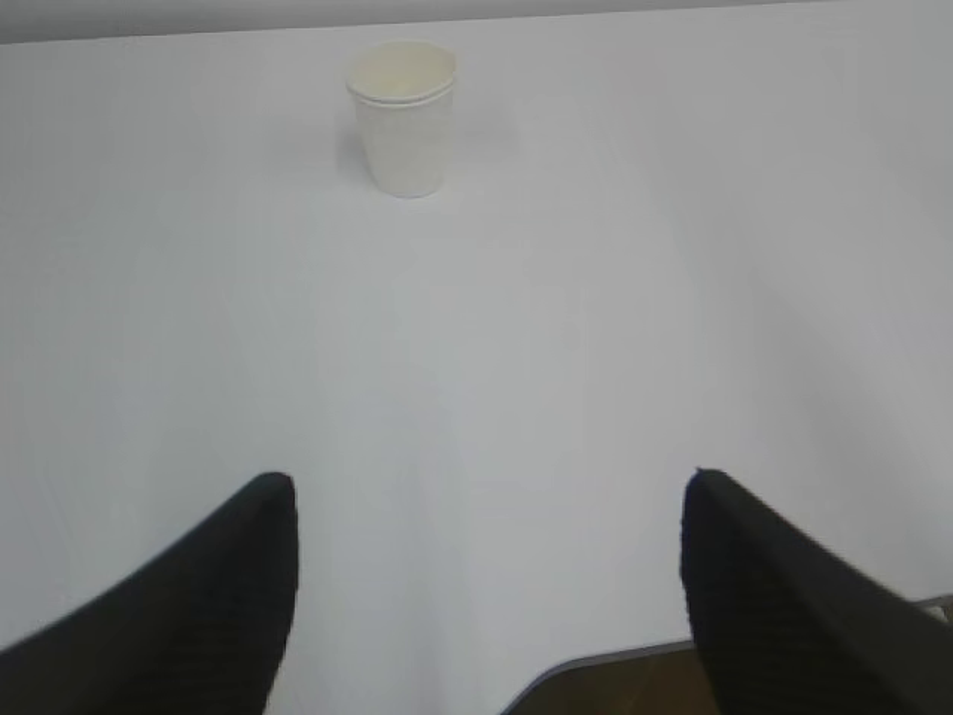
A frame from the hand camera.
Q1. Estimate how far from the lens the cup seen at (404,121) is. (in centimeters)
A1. 46.8

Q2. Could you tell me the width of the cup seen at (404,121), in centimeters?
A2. 6.2

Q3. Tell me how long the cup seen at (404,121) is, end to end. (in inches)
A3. 4.0

